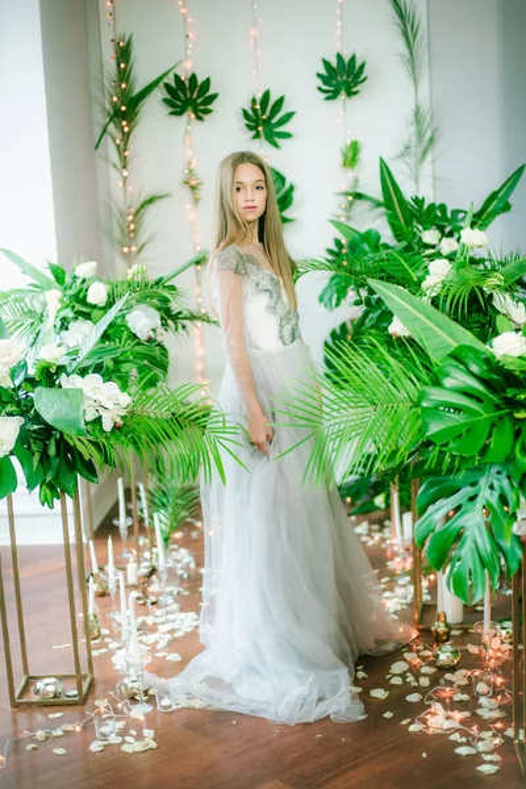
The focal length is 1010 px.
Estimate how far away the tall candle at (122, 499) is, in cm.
403.7
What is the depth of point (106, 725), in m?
3.041
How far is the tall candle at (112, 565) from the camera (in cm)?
385.7
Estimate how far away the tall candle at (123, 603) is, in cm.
348.0
